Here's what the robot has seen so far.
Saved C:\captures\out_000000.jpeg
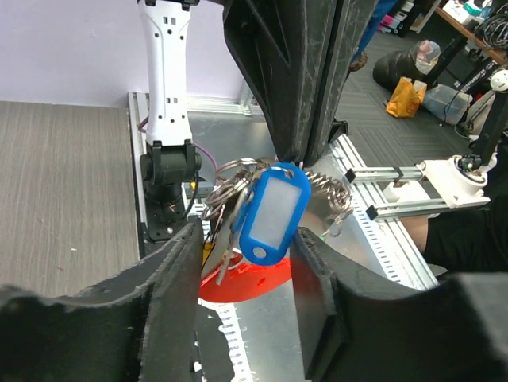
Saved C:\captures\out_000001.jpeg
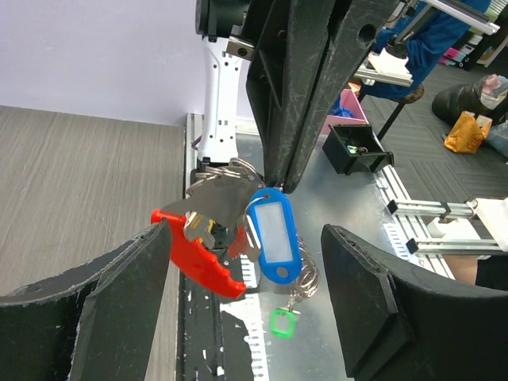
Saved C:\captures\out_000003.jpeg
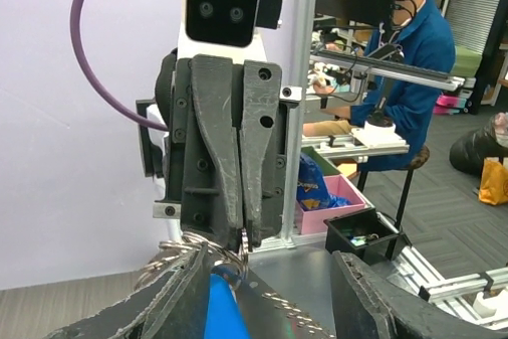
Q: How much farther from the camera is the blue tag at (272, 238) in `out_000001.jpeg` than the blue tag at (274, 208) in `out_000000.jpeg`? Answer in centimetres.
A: 2.5 cm
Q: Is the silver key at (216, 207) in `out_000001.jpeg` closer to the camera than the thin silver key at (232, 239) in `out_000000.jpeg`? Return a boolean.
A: False
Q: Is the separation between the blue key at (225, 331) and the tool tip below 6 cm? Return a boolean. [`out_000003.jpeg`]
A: True
